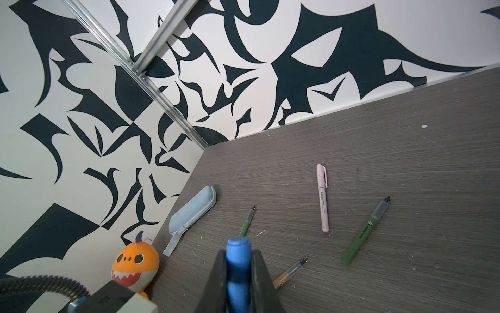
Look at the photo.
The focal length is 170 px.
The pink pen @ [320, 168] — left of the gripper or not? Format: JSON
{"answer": false}

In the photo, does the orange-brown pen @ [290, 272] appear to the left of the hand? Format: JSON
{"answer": false}

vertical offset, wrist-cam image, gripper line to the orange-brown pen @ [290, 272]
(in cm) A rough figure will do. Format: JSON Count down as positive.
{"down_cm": 20}

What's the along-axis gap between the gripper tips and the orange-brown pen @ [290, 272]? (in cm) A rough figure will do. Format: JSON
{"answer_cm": 12}

